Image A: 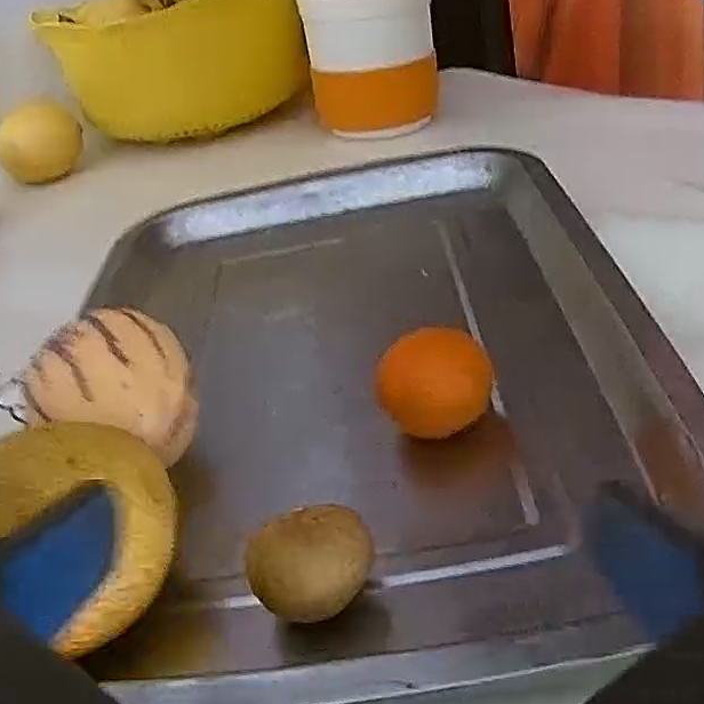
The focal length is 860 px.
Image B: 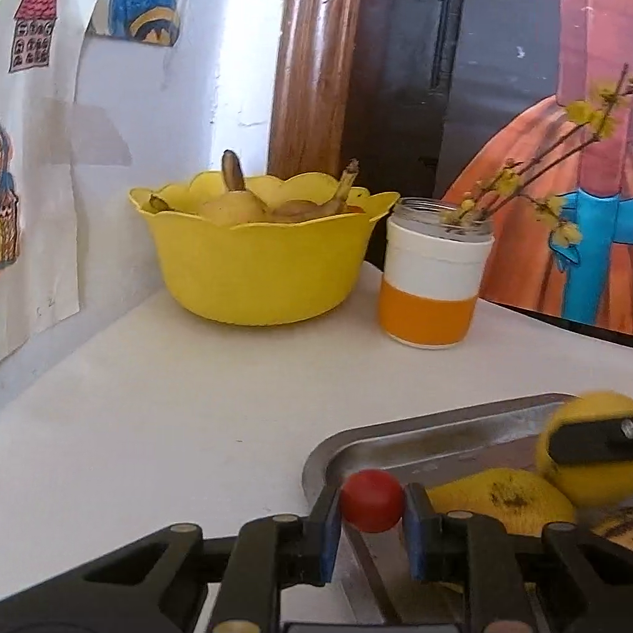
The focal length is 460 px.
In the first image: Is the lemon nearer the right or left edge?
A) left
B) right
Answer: A
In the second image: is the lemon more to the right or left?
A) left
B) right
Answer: B
